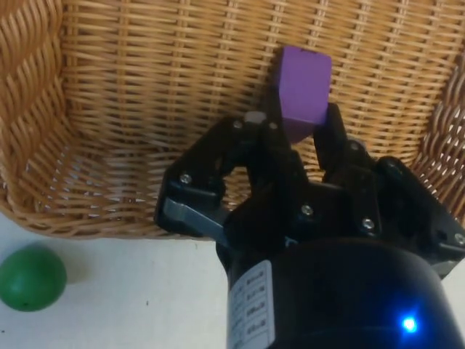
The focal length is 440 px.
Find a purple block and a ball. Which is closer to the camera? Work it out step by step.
Purple block: pixel (301, 91), depth ≈ 23.3 cm
Ball: pixel (31, 278), depth ≈ 28.7 cm
Comparison: 23.3 < 28.7
Closer: purple block
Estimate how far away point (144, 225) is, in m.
0.24
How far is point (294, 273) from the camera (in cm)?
11.5
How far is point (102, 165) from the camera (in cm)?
25.7
